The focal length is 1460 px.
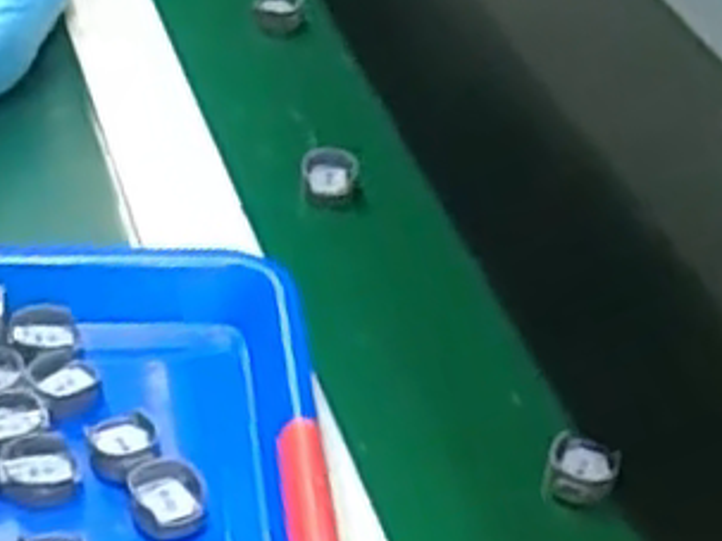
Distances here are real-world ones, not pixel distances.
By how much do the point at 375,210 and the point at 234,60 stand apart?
16.3 centimetres

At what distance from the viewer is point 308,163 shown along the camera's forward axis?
685mm

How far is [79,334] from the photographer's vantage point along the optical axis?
0.560 meters

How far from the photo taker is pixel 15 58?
0.685 m

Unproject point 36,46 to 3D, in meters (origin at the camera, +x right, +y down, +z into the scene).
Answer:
(-0.155, -0.107, 0.694)

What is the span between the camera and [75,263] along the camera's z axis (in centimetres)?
56.7

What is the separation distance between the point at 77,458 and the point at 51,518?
0.080ft

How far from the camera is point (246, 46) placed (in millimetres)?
808

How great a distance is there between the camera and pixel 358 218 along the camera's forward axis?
0.678 meters

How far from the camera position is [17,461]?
1.640 feet

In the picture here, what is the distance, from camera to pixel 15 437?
509mm

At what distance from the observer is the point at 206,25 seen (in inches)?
33.28

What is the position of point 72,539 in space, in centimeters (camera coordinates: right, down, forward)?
(-9.6, 9.0, 47.6)

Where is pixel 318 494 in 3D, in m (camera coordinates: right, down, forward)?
(-0.015, 0.075, 0.486)
